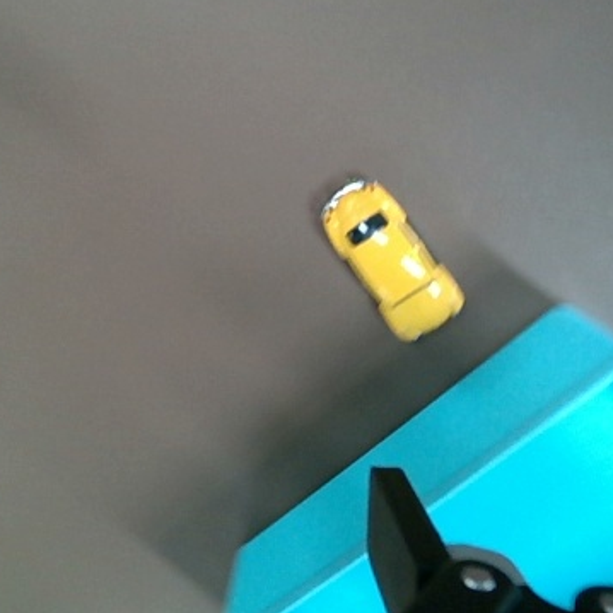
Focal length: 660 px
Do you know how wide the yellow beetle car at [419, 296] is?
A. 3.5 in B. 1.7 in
B
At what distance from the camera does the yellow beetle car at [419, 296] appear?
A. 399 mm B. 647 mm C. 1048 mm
A
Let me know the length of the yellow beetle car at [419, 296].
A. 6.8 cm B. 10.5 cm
B
